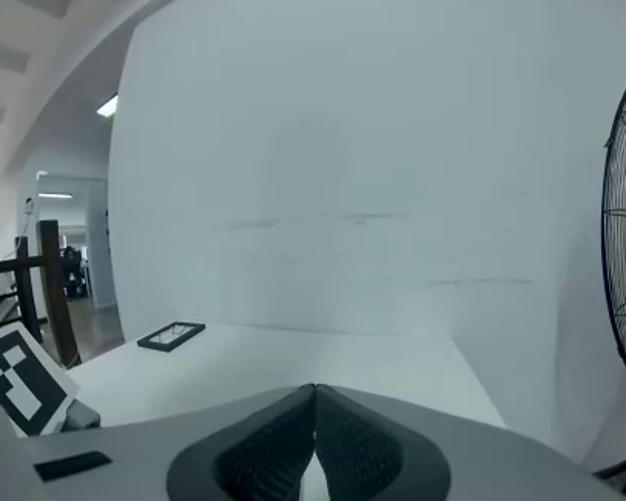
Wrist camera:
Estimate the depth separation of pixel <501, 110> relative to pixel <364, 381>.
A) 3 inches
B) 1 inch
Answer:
A
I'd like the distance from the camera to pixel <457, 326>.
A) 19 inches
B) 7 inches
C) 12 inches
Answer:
A
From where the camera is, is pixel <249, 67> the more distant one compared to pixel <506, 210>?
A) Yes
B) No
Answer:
A
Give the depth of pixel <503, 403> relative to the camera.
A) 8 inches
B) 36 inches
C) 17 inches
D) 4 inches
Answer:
C
